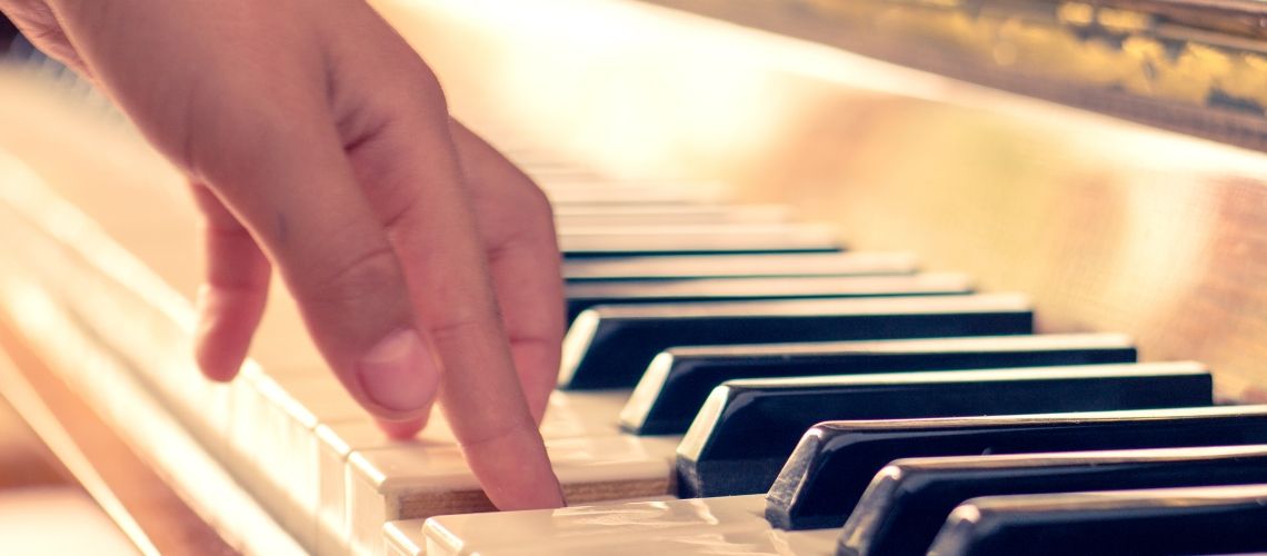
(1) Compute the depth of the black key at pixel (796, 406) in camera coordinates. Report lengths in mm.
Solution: 371 mm
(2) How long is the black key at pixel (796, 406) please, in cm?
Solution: 8.9 cm
